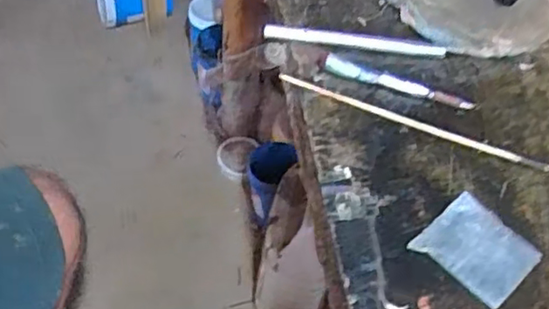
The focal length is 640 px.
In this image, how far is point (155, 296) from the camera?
97.8 centimetres

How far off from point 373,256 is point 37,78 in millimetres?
984

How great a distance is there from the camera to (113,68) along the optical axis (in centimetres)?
125.2

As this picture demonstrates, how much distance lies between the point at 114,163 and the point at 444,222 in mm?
785

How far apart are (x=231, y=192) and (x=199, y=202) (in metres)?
0.059

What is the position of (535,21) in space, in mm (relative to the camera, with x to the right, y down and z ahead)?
(247, -126, 617)

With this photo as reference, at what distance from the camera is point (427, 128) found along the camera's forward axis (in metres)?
0.523

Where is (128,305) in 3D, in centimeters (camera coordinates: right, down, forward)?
(-22.5, 23.2, 96.5)

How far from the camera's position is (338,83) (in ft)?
1.787

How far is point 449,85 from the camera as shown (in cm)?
56.1

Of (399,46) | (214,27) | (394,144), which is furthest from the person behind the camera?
(214,27)

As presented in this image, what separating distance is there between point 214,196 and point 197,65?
0.254 meters

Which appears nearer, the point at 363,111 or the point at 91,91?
the point at 363,111

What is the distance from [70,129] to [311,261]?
1.897 feet

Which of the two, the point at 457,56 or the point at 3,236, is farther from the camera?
the point at 457,56

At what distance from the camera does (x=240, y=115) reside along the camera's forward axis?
1.119 metres

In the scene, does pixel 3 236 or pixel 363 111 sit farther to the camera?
pixel 363 111

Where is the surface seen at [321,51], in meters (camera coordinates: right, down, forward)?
(0.042, -0.091, 0.568)

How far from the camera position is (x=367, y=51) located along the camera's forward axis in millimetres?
571

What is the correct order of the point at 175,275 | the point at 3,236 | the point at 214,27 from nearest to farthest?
the point at 3,236, the point at 175,275, the point at 214,27

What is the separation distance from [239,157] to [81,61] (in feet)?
1.379

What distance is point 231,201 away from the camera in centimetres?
109.6

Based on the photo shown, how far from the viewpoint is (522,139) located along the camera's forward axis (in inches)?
20.92
